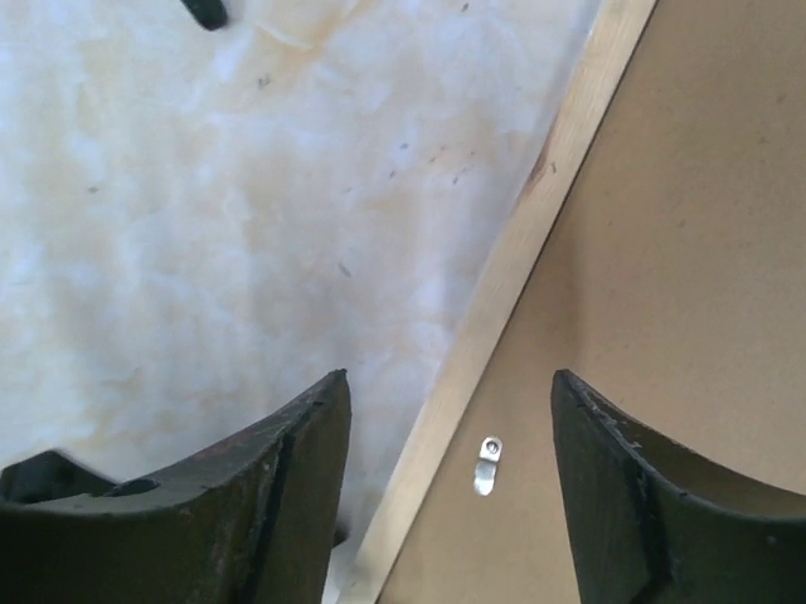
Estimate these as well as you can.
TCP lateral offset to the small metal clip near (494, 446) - 1.5 centimeters right
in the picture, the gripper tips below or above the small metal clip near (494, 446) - above
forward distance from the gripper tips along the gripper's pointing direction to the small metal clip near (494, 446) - 2.0 centimeters
